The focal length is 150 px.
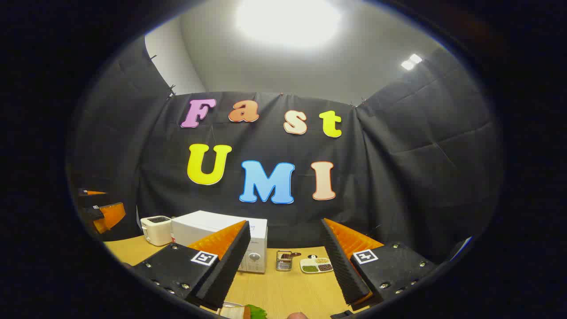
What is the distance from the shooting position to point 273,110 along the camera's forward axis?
1038 millimetres

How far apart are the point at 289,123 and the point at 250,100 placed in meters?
0.400

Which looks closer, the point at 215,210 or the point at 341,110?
the point at 215,210

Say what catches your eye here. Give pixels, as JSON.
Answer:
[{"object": "food", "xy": [248, 312]}]

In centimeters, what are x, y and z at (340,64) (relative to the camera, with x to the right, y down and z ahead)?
(82.1, -166.0, 152.0)

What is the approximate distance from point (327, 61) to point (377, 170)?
1893 millimetres

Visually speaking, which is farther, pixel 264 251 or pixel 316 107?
pixel 316 107

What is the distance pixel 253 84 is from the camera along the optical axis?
2.239 m

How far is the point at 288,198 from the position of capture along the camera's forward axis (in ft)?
2.845

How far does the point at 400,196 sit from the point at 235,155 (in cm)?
108.6

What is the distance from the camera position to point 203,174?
31.87 inches

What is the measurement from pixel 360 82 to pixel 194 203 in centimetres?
276.9

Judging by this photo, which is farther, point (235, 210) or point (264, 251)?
point (235, 210)

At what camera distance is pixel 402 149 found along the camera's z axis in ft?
2.127

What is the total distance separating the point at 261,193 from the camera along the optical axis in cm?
85.0

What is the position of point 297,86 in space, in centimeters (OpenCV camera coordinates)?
(20.9, -154.3, 220.7)

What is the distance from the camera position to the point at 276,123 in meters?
1.005

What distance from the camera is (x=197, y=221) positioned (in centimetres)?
49.3
